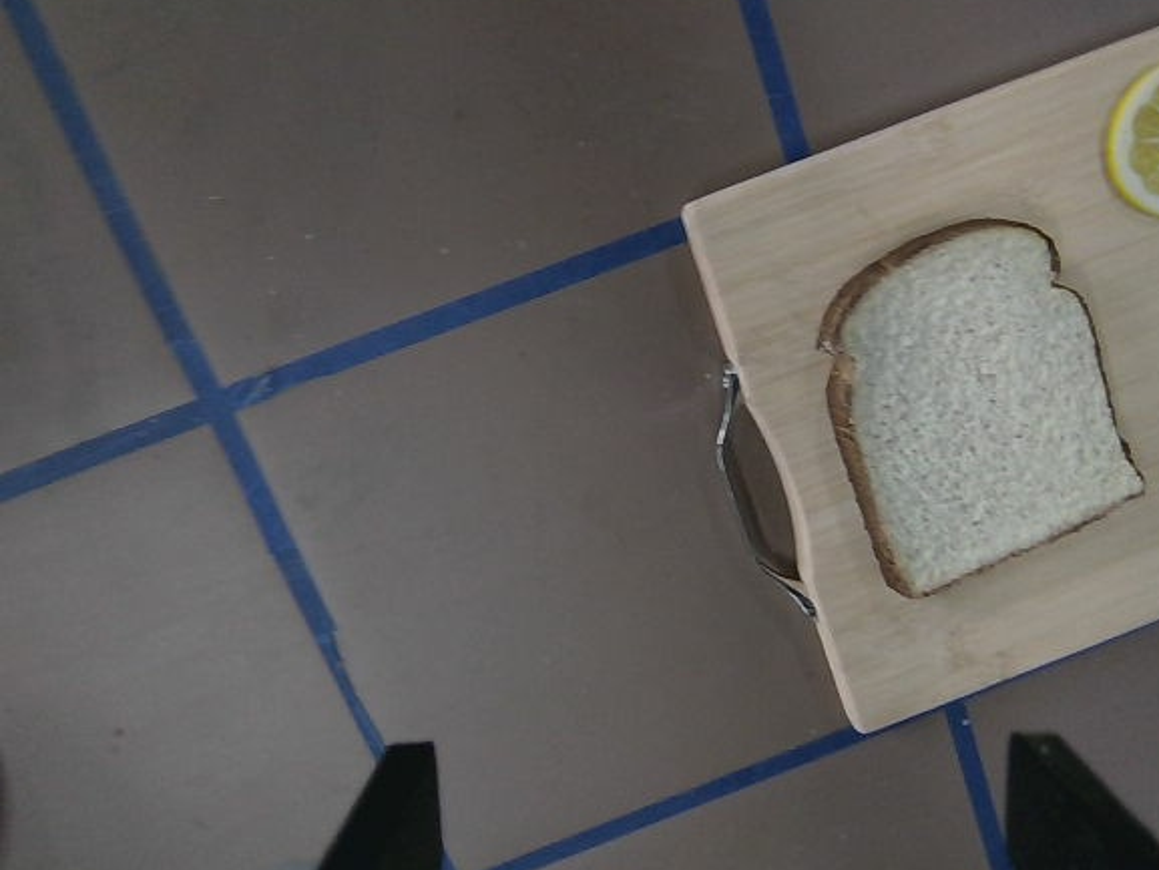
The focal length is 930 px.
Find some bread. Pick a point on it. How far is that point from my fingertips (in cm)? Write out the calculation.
Where the fingertips would meet: at (716, 763), depth ~ 16.0 cm
Bread: at (979, 441), depth ~ 36.1 cm
Forward = object depth - fingertip depth = 36.1 - 16.0 = 20.1 cm
Right of the fingertips ~ 11.6 cm
Down from the fingertips ~ -4.9 cm
Total distance = sqrt(forward**2 + right**2 + down**2) = sqrt(20.1**2 + 11.6**2 + (-4.9)**2) = 23.7 cm
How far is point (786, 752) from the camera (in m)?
0.414
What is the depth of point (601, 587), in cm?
38.3
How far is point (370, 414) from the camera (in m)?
0.354
